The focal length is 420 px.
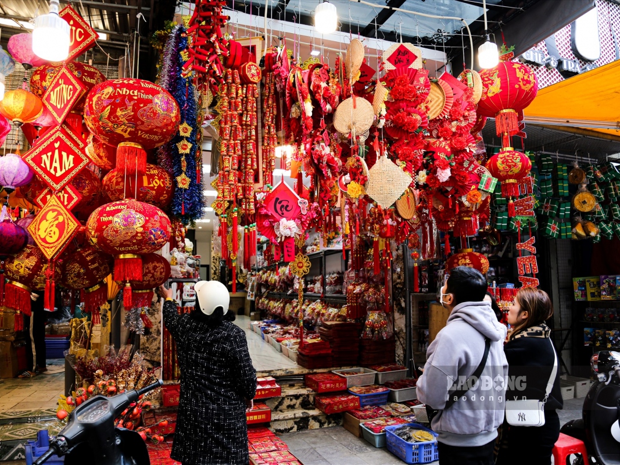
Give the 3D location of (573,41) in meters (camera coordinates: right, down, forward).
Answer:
(2.18, -1.58, 3.47)

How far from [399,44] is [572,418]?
12.5ft

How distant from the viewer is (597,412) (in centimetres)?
260

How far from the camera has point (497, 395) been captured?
161 cm

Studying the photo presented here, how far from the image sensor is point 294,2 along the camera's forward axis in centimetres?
321

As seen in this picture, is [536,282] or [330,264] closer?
[536,282]

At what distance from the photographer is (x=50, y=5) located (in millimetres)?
1801

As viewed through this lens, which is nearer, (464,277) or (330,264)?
(464,277)

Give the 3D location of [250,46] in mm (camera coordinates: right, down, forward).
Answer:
(-391, -1227, 2734)

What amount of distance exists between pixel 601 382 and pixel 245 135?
9.13 ft

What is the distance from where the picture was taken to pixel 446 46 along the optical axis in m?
3.75

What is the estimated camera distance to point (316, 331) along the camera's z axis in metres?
5.58

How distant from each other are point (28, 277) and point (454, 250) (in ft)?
14.0

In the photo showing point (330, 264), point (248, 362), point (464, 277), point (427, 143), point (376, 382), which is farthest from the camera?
point (330, 264)

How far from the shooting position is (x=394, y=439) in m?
3.23

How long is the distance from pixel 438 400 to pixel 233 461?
104 centimetres

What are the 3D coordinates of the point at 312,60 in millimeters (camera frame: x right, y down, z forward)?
(16, -1242, 2999)

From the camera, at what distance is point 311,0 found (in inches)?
126

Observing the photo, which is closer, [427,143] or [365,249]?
[427,143]

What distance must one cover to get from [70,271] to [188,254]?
2491mm

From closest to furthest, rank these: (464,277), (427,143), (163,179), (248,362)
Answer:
(464,277), (248,362), (163,179), (427,143)

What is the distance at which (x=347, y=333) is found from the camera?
4.61 meters

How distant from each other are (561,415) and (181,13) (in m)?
4.90
